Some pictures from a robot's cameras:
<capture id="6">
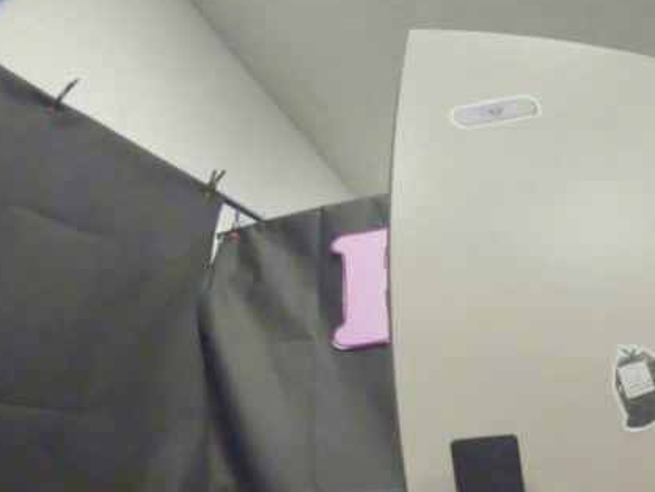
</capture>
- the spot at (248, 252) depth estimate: 1.42 m
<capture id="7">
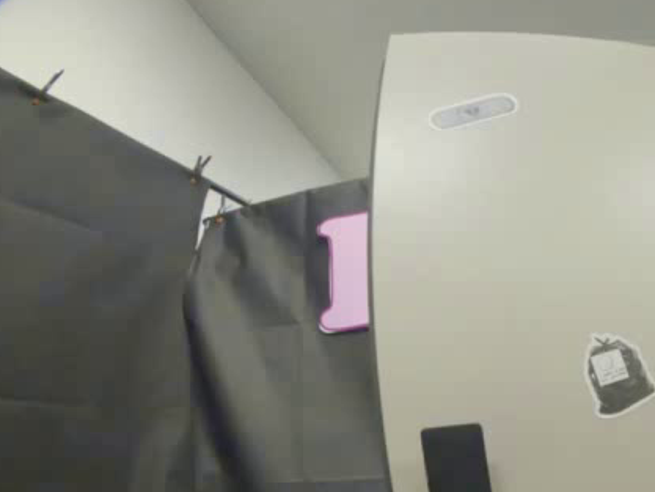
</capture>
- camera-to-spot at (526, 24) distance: 1.99 m
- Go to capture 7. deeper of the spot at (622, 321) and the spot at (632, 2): the spot at (632, 2)
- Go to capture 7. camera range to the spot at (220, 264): 1.35 m
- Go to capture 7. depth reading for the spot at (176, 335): 1.23 m
